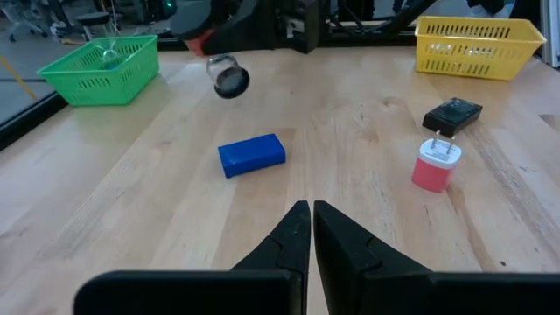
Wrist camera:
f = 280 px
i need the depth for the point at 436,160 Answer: Maybe 22.9 centimeters.
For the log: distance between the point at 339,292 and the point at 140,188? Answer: About 25.0 centimeters, straight-line.
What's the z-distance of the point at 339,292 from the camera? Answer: Its depth is about 7.3 centimeters.
